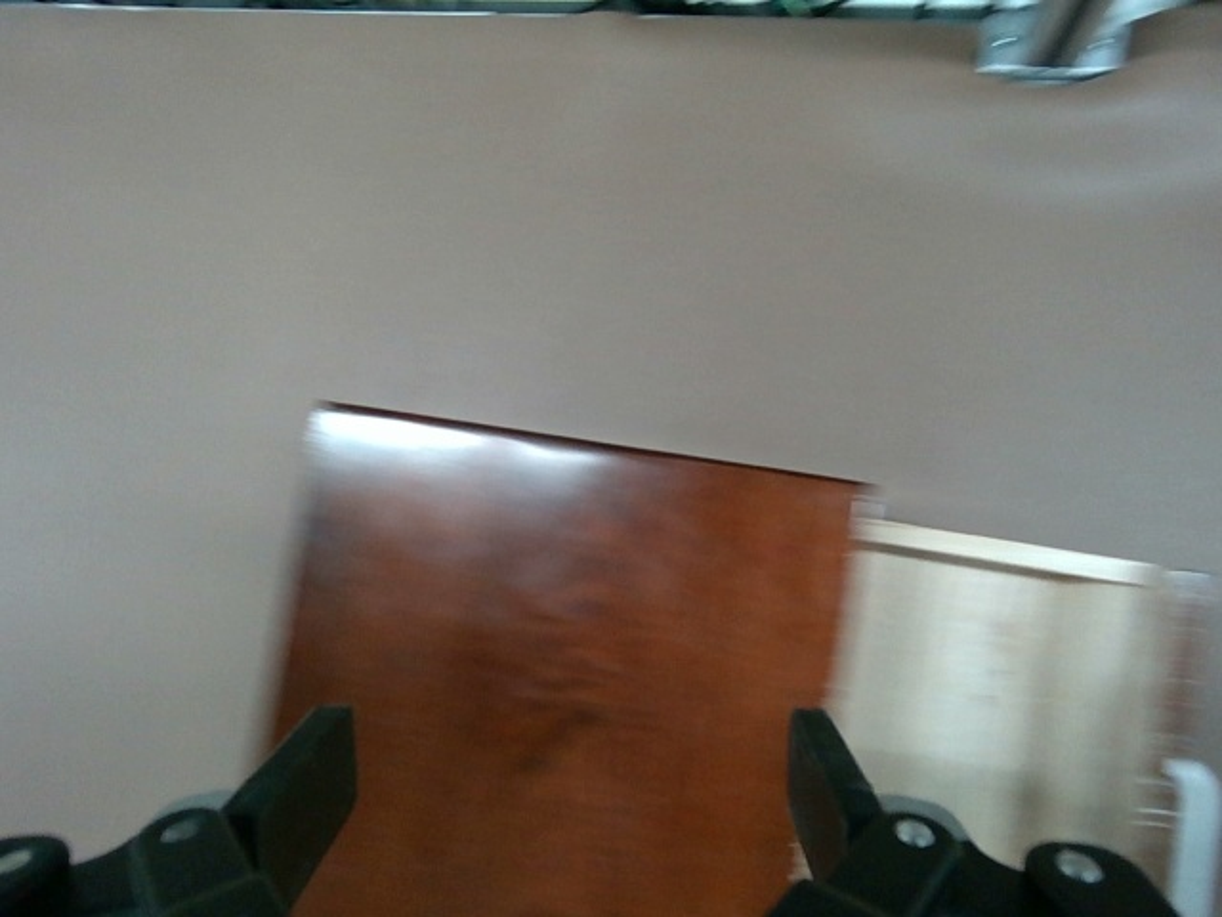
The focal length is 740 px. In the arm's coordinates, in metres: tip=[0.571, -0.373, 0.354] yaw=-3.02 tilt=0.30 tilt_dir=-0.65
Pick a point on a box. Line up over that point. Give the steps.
Box: at (575, 631)
Going straight down, the gripper lands at: (672, 657)
Offset right in the image ≈ -0.041 m
Offset up in the image ≈ 0.010 m
Image right, in the arm's axes = (cos(yaw), sin(yaw)) = (cos(-3.02), sin(-3.02)) = (-0.993, -0.121)
Image up, in the arm's axes = (-sin(yaw), cos(yaw)) = (0.121, -0.993)
Move = offset right × image right + offset up × image up = -0.041 × (-0.993, -0.121) + 0.010 × (0.121, -0.993) = (0.042, -0.005) m
New position = tip + move = (0.571, -0.373) + (0.042, -0.005) = (0.613, -0.378) m
Distance to move = √(0.042² + (-0.005)²) = 0.042 m
Lined up before moving (within 0.02 m)? 0.042 ≥ 0.02, so no
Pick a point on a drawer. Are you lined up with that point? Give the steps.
Drawer: at (993, 669)
Going straight down, the gripper lands at: (672, 657)
Offset right in the image ≈ 0.147 m
Offset up in the image ≈ -0.017 m
Image right, in the arm's axes = (cos(yaw), sin(yaw)) = (cos(-3.02), sin(-3.02)) = (-0.993, -0.121)
Image up, in the arm's axes = (-sin(yaw), cos(yaw)) = (0.121, -0.993)
Move = offset right × image right + offset up × image up = 0.147 × (-0.993, -0.121) + (-0.017) × (0.121, -0.993) = (-0.148, -0.001) m
New position = tip + move = (0.571, -0.373) + (-0.148, -0.001) = (0.423, -0.374) m
Distance to move = √((-0.148)² + (-0.001)²) = 0.148 m
Lined up (within 0.02 m)? 0.148 ≥ 0.02, so no
